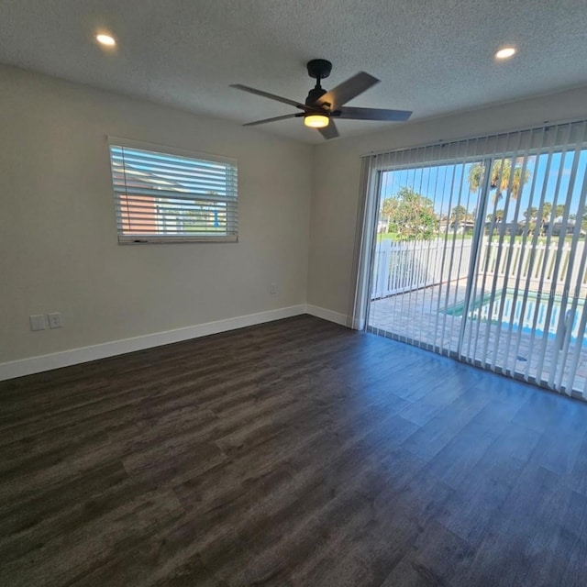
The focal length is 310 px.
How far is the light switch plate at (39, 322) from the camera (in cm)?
276.8
